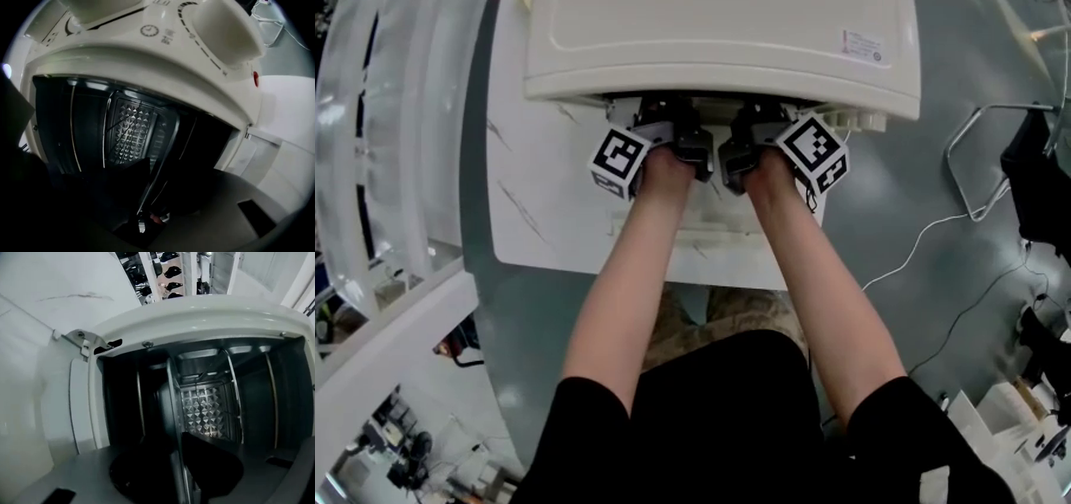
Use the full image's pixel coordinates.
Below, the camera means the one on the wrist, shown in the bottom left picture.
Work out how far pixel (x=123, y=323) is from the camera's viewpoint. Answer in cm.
8.1 cm
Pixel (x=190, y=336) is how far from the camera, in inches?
3.0 in
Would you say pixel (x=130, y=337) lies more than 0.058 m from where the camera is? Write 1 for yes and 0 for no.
1
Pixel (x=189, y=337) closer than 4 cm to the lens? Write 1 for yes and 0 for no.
0
